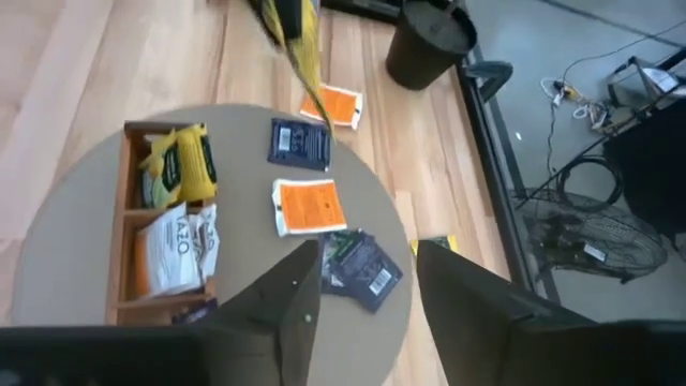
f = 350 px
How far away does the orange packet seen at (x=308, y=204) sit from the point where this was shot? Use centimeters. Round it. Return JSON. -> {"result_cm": 40}
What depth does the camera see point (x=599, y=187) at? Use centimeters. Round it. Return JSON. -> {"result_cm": 194}
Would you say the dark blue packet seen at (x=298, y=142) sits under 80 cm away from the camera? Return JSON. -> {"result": true}
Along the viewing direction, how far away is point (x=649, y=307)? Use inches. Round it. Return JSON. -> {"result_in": 66}
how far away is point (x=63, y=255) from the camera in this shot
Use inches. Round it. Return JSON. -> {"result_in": 12}
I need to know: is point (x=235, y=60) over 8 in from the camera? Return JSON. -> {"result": true}
